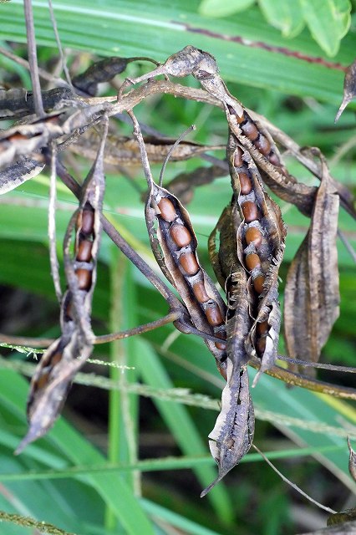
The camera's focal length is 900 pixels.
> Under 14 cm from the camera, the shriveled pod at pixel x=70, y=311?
No.
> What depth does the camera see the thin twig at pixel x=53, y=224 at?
18 cm.
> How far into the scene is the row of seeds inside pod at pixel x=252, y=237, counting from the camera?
21 cm.
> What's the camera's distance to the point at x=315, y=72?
29 cm.
